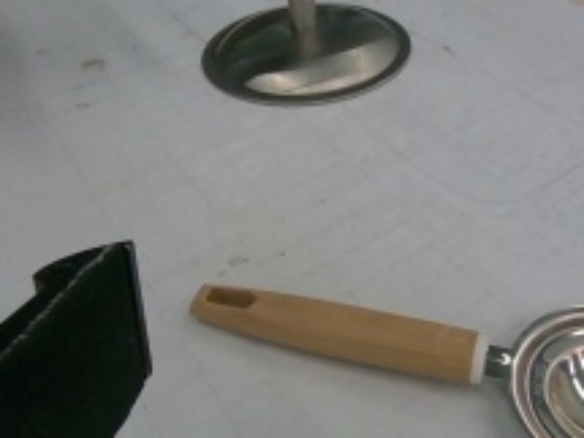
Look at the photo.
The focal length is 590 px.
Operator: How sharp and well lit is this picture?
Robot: It is a little soft and grainy, with dull but adequate lighting.
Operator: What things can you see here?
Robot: A utensil with a wooden grip and a round metal end, a round metal disc with an upright stem, and a dark object with light stitching, all against a pale surface.
Operator: Distance from camera: which is greater, the handle at pixel (340, 327) or the spot at pixel (577, 107)?
Robot: Looks like the spot at pixel (577, 107).
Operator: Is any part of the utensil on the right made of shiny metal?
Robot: Yes, its round end.
Operator: In terms of distance from the camera, does the spot at pixel (237, 199) exceed the spot at pixel (210, 357)?
Robot: Yep.
